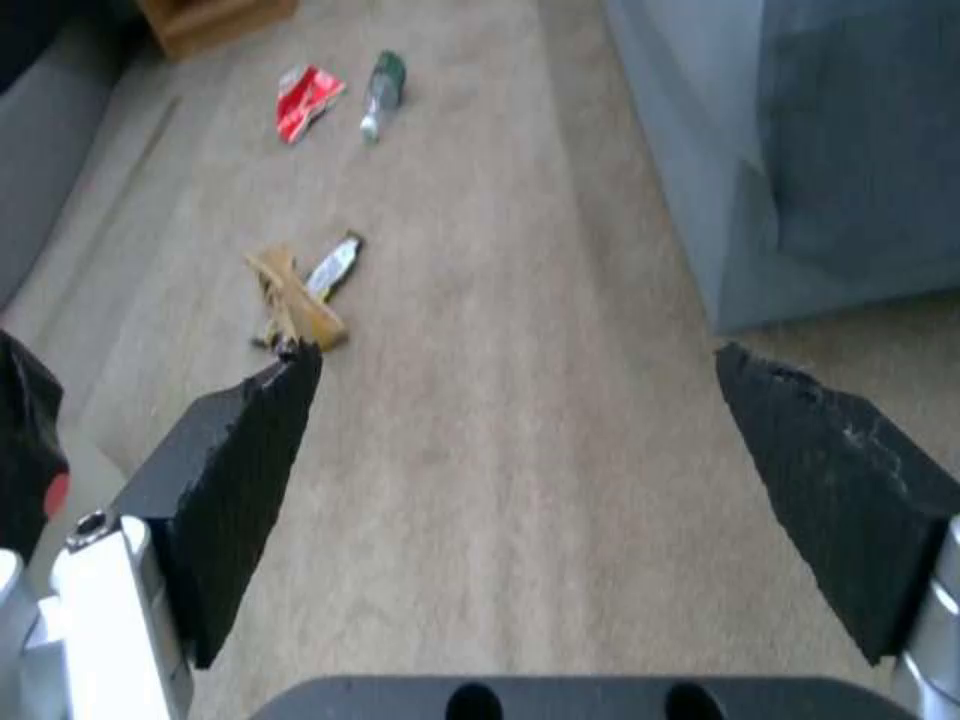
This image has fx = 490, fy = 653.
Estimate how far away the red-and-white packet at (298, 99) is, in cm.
99.4
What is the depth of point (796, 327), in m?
0.506
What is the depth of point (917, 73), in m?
0.285
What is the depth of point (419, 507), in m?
0.519
